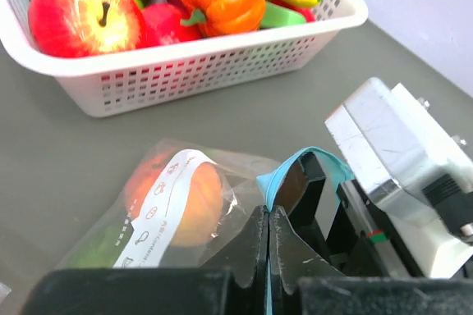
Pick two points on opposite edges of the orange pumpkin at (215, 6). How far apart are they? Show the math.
Physical size: about 6.9 cm
Opposite edges: (185, 6), (264, 6)
Size in the image = 264 - 185 = 79 px
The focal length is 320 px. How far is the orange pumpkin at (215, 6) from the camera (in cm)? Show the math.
Distance from the camera = focal length * physical size / size in the image = 320 * 6.9 / 79 = 27.9 cm
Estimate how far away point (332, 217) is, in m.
0.339
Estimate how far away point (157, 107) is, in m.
0.342
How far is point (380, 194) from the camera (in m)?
0.102
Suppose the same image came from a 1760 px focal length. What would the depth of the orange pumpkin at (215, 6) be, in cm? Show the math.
Distance from the camera = focal length * physical size / size in the image = 1760 * 6.9 / 79 = 153.7 cm
